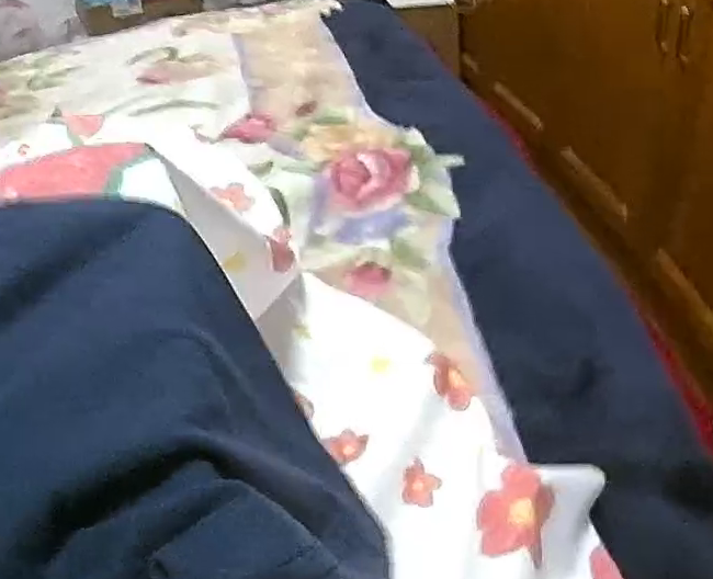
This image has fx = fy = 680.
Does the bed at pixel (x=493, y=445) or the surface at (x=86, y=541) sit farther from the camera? The bed at pixel (x=493, y=445) is the farther one.
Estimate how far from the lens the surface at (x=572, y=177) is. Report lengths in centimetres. Approximately 157.3 centimetres.
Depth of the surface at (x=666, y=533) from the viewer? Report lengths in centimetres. Roughly 42.4 centimetres.
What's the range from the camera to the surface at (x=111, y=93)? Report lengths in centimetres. 101.8 centimetres, roughly.
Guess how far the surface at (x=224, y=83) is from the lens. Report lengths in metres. It's 0.998 metres away.
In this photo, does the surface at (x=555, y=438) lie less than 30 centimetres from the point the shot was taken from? No.
